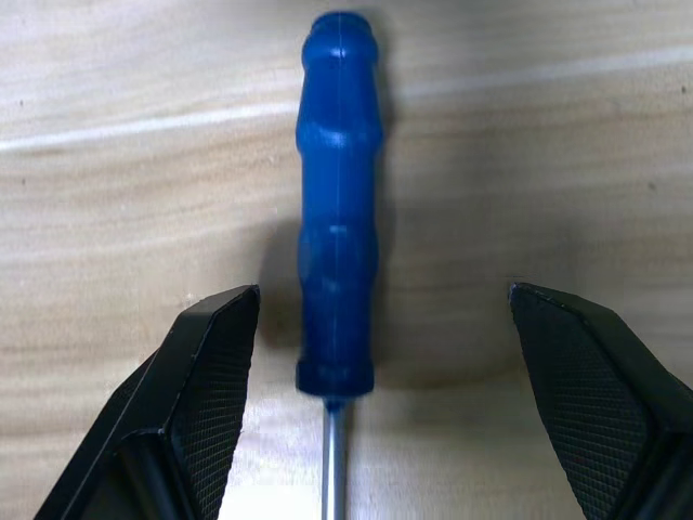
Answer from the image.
Given the spot at pixel column 207, row 429 and the spot at pixel column 642, row 264, return the one farther from the camera. Answer: The spot at pixel column 642, row 264
What depth would a depth sensor at the camera report for the spot at pixel column 614, row 481? Answer: 65 millimetres
Estimate how far from the lens the spot at pixel column 114, row 401 is. Answer: 63 millimetres
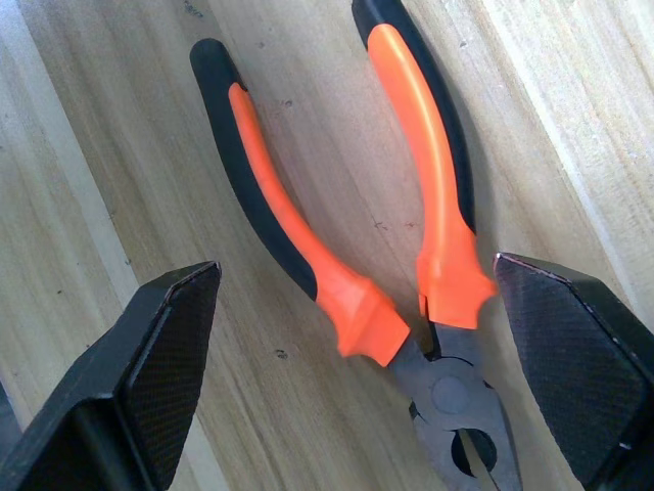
Given the spot at pixel column 612, row 349 and the pliers located at column 448, row 261, return the one farther from the camera. Answer: The pliers located at column 448, row 261
What depth would a depth sensor at the camera report for the spot at pixel column 366, row 352? Answer: 109 millimetres
Estimate how far from the lens the spot at pixel column 560, row 391 is. Answer: 75 millimetres
